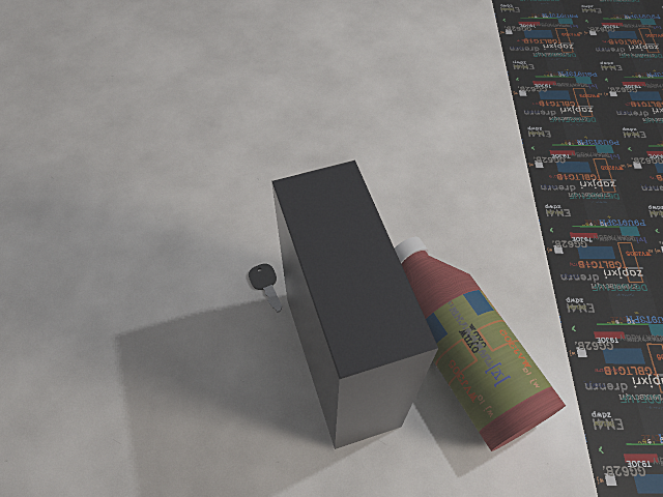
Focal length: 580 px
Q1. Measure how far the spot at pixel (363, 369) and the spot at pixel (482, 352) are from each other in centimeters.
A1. 15.0

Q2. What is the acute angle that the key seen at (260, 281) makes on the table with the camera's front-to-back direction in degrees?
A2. 26

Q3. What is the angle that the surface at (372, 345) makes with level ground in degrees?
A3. 0

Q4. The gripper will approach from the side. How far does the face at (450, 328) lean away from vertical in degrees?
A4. 56

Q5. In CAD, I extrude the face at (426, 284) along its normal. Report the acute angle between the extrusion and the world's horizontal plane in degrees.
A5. 53

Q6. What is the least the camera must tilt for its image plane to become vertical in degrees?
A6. 59

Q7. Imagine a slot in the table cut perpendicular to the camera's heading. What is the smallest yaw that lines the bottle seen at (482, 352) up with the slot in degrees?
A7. 62

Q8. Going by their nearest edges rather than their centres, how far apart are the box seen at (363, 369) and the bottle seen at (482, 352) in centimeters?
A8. 2.9

